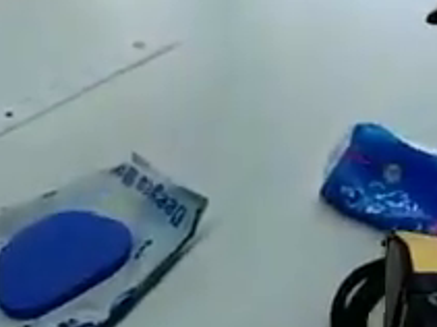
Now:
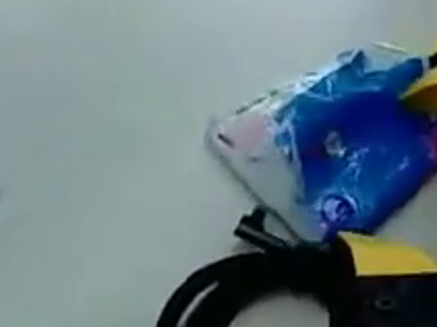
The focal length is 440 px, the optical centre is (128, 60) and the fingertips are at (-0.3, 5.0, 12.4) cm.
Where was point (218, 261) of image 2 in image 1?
[369, 263]
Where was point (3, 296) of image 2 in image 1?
[228, 288]
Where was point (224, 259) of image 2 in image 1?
[372, 262]
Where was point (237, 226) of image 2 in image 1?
[380, 241]
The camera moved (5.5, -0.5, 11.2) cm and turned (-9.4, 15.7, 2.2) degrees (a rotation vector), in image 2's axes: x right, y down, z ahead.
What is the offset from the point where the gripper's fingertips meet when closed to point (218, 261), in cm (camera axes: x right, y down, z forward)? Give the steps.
In image 1: (369, 263)
Lens distortion: too large to triangulate
Estimated depth ≈ 18.3 cm
Right of the camera ≈ 4.1 cm
Down from the camera ≈ 9.2 cm
Offset = (right, down, depth) - fingertips = (4.1, 9.2, 18.3) - (-0.3, 5.0, 12.4) = (4.4, 4.2, 5.9) cm
Between the fingers? no
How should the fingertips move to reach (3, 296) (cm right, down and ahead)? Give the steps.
In image 1: (228, 288)
Lens distortion: too large to triangulate
Estimated depth ≈ 17.9 cm
Right of the camera ≈ -5.9 cm
Down from the camera ≈ 11.1 cm
Offset = (right, down, depth) - fingertips = (-5.9, 11.1, 17.9) - (-0.3, 5.0, 12.4) = (-5.6, 6.1, 5.5) cm
Between the fingers? no
